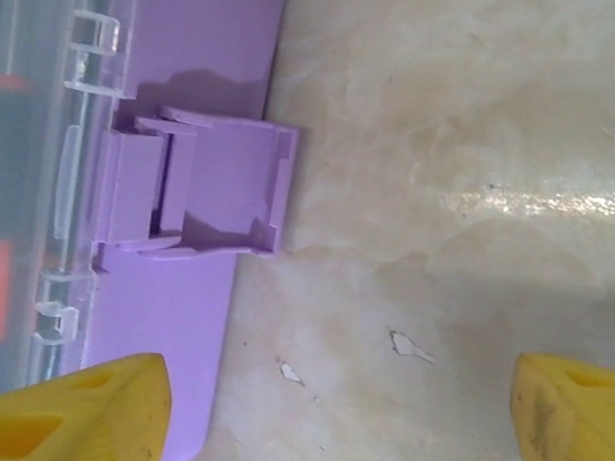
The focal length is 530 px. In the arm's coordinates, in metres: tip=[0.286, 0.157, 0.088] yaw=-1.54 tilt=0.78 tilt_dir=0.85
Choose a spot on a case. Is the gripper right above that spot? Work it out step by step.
Case: pixel (99, 166)
Going straight down, the gripper lands at: (492, 308)
Gap right in the image ≈ -0.083 m
Gap up in the image ≈ 0.042 m
Image right, in the arm's axes = (cos(yaw), sin(yaw)) = (cos(-1.54), sin(-1.54)) = (0.031, -1.000)
Image up, in the arm's axes = (-sin(yaw), cos(yaw)) = (1.000, 0.031)
Move = gap right · image right + gap up · image up = -0.083 · (0.031, -1.000) + 0.042 · (1.000, 0.031) = (0.039, 0.084) m
Target = tip + move = (0.286, 0.157) + (0.039, 0.084) = (0.325, 0.241) m
Distance to move = √(0.039² + 0.084²) = 0.093 m
Lined up (within 0.02 m)? 0.093 ≥ 0.02, so no
